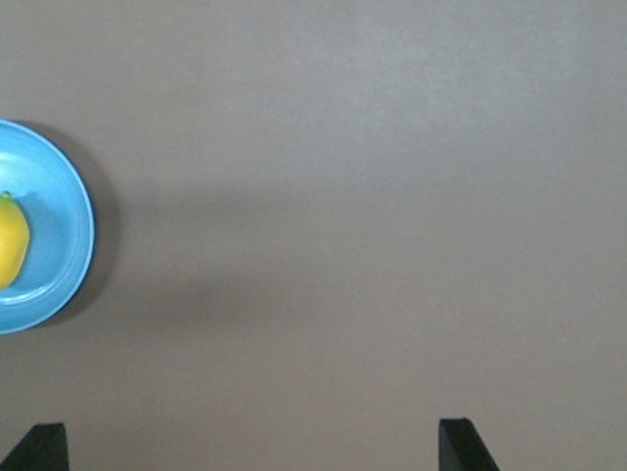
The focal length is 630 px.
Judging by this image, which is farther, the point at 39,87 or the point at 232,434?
the point at 232,434

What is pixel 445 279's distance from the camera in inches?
23.37

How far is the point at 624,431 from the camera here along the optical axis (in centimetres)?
61.9

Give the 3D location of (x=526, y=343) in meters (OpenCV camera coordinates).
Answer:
(0.200, 0.100, 0.604)

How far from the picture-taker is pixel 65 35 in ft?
1.82

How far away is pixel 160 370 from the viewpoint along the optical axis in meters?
0.60

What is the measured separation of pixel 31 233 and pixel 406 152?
352mm

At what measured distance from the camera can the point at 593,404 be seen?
61.4cm

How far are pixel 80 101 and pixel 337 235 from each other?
0.27m

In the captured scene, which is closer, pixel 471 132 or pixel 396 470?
pixel 471 132

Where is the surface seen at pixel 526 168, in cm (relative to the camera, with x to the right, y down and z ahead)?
(19.4, -6.2, 57.8)

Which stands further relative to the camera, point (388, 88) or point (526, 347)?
point (526, 347)

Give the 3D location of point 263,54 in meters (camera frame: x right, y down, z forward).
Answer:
(-0.046, -0.163, 0.559)

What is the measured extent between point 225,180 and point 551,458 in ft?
1.35

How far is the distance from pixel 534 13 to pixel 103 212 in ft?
1.42

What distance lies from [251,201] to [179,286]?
0.10 metres

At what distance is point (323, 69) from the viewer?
56.1 centimetres

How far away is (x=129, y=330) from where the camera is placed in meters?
0.60

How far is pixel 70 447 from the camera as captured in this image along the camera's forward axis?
24.25 inches

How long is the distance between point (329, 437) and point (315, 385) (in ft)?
0.18

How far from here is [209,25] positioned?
0.55 m
